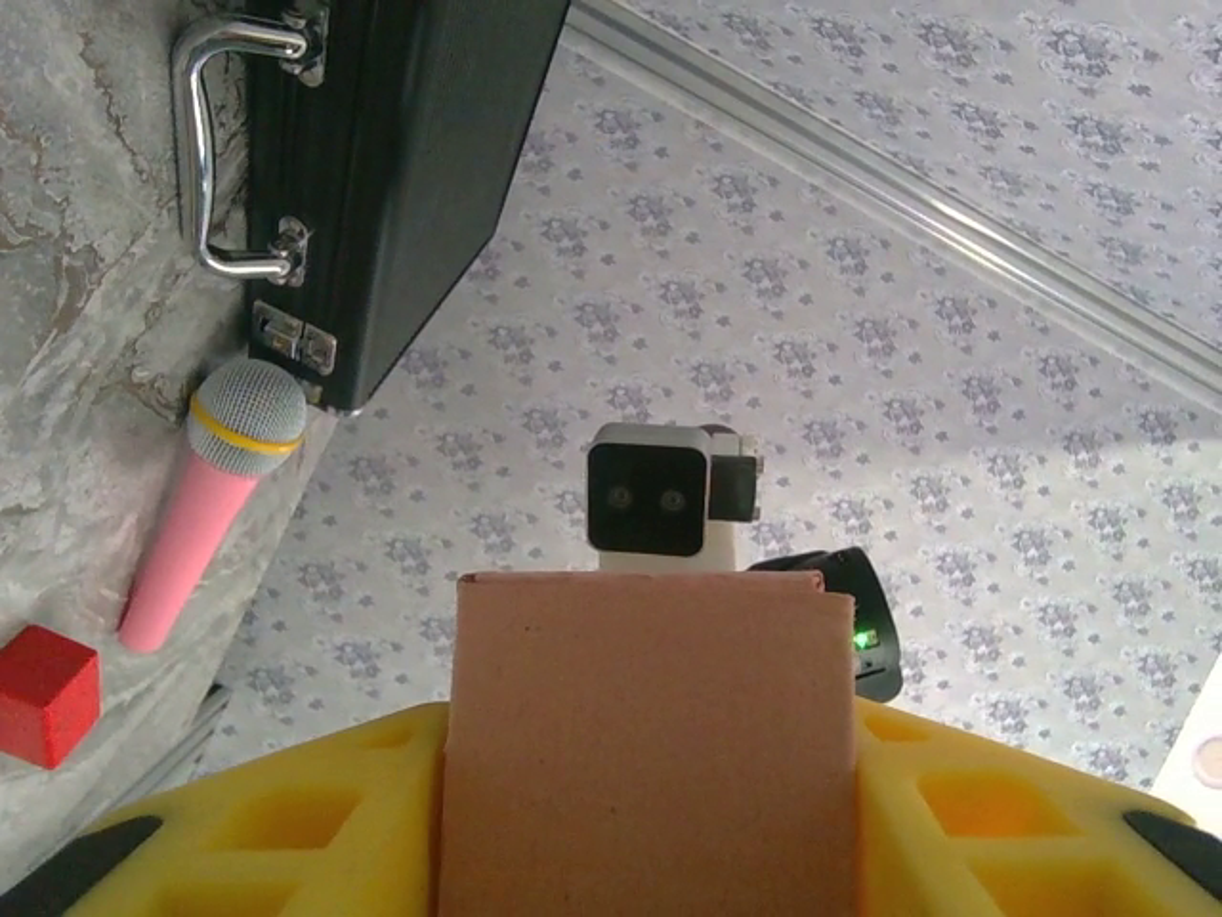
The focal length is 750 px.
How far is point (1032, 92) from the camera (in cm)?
53.8
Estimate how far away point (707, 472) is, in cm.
24.9
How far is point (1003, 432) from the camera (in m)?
0.78
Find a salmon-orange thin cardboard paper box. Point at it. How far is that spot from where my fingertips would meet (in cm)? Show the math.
Where the fingertips would meet: at (630, 741), depth: about 9.3 cm
Salmon-orange thin cardboard paper box: at (652, 744), depth: about 7.3 cm
Ahead = object depth - fingertip depth = 7.3 - 9.3 = -2.0 cm
Right of the fingertips: about 0.2 cm
Down from the fingertips: about -0.7 cm
Straight-line distance = sqrt(ahead^2 + right^2 + down^2) = sqrt((-2.0)^2 + 0.2^2 + (-0.7)^2) = 2.1 cm
